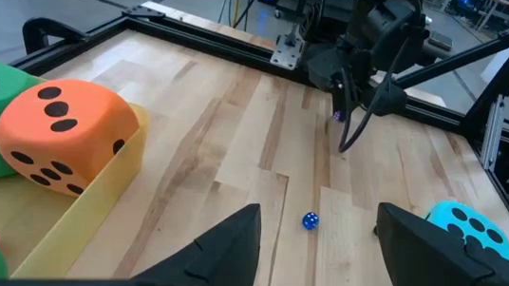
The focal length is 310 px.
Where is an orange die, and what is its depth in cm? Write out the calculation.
Pixel: (66, 124)
Edge pixels: (22, 174), (101, 85)
Span in the image = √((101 - 22)² + (174 - 85)²) = 119 px
Actual span ≈ 10.2 cm
Distance = focal length · actual span / span in the image = 310 · 10.2 / 119 = 26.6 cm
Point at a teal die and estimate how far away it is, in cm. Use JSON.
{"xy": [453, 216], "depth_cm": 30.9}
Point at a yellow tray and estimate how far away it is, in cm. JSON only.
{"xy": [41, 244], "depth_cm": 19.4}
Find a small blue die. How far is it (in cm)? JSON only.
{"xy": [311, 219], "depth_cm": 34.7}
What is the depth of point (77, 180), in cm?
26.0
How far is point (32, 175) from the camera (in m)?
0.268
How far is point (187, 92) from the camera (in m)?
0.483
